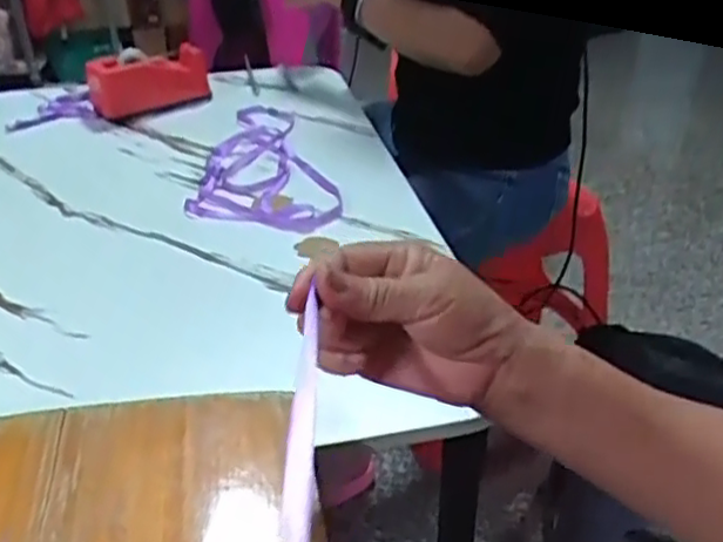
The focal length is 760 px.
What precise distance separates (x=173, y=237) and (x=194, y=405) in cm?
29.9

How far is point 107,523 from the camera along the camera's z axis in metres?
0.39

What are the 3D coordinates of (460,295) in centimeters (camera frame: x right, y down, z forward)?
(5.0, 1.2, 38.0)

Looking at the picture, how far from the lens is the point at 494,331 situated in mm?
383

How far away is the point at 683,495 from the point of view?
1.324 feet

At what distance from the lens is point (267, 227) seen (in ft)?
2.46

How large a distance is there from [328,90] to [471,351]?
0.83 metres

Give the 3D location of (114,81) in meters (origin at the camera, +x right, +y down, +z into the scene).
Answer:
(-0.320, -0.245, 0.986)

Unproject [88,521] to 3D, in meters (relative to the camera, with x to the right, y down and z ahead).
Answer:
(-0.141, 0.129, 0.392)

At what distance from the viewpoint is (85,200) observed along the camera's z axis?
0.81 metres

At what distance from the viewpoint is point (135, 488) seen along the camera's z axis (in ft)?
1.36

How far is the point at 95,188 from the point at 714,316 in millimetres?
1601

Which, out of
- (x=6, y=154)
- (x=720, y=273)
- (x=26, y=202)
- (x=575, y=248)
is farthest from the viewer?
(x=720, y=273)

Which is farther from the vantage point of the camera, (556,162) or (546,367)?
(556,162)

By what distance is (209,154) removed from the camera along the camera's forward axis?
90.5 cm

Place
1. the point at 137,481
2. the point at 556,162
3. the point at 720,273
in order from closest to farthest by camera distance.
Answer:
the point at 137,481
the point at 556,162
the point at 720,273

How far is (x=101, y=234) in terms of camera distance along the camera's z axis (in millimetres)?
775

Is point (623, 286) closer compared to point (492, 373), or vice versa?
point (492, 373)

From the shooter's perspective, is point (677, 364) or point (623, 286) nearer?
point (677, 364)

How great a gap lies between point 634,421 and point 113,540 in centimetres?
27.6

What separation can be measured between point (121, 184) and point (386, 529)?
0.79 meters

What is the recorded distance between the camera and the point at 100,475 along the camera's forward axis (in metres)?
0.42

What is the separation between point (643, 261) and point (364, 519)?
127.0 cm
